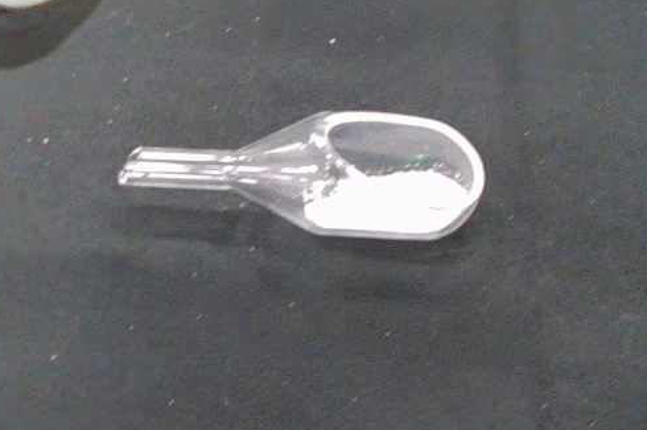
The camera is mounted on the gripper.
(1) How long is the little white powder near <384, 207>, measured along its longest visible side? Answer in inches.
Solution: ~1.8 inches
